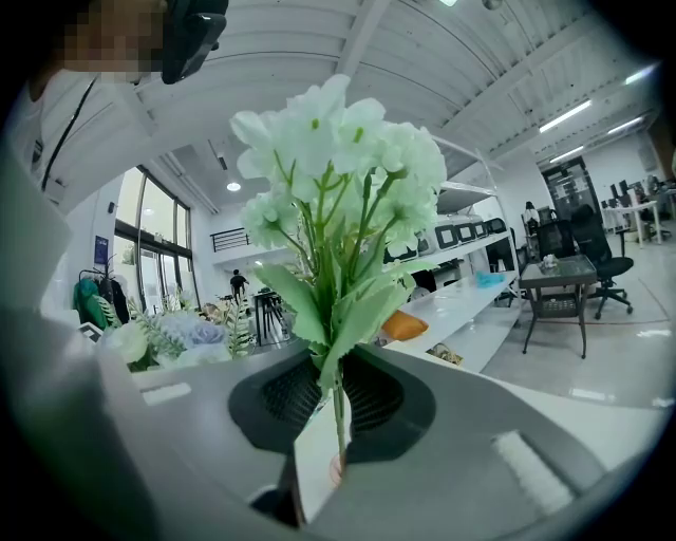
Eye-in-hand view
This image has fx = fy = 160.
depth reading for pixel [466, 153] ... 42 inches
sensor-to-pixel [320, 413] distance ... 11 inches
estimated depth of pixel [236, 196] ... 224 inches
